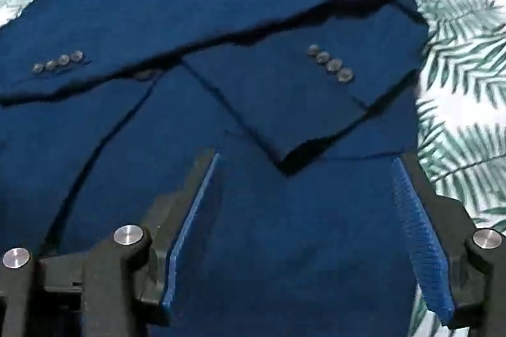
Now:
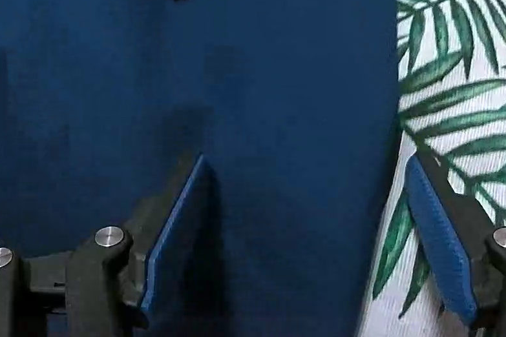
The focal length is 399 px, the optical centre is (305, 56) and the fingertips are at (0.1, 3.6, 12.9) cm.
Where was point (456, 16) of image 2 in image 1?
[455, 183]
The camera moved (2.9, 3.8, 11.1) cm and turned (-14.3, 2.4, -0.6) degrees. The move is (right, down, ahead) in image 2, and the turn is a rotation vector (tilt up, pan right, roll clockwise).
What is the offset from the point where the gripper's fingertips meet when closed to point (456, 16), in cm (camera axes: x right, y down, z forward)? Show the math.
In image 1: (455, 183)
Lens distortion: too large to triangulate
Depth by eye ≈ 14.4 cm
Right of the camera ≈ 5.8 cm
Down from the camera ≈ -1.5 cm
Offset = (right, down, depth) − fingertips = (5.8, -1.5, 14.4) − (0.1, 3.6, 12.9) = (5.7, -5.1, 1.5) cm
Between the fingers? no
